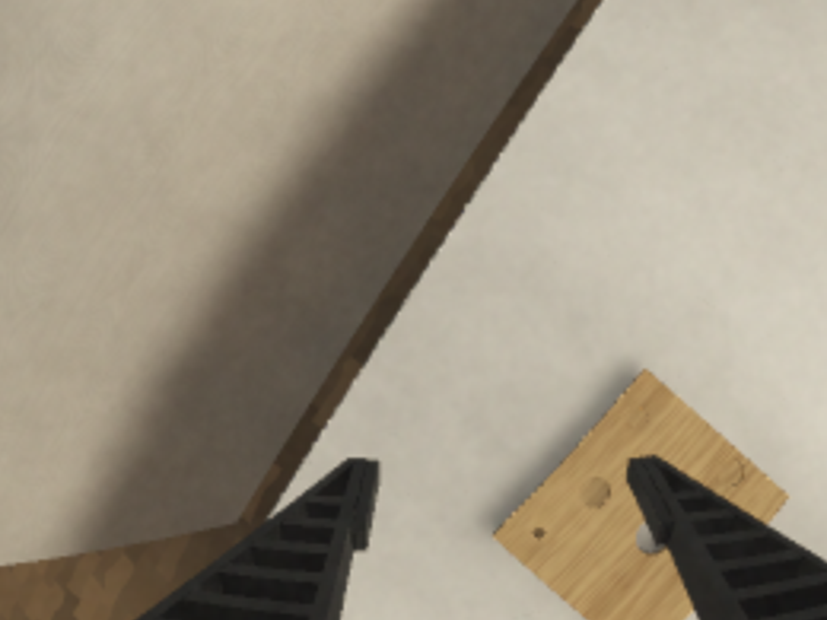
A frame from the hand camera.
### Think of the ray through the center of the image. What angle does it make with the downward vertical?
17°

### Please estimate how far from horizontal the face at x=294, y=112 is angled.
90°

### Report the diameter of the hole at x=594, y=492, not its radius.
23 mm

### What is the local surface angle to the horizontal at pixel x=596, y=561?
0°

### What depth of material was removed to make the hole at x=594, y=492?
5 mm

